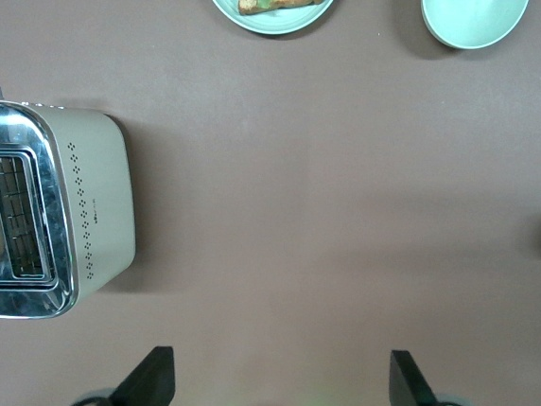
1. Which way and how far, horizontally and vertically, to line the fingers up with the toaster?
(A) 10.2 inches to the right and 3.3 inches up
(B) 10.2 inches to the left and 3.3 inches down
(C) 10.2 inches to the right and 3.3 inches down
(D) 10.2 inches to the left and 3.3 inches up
D
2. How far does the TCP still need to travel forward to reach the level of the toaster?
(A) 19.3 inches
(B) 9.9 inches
B
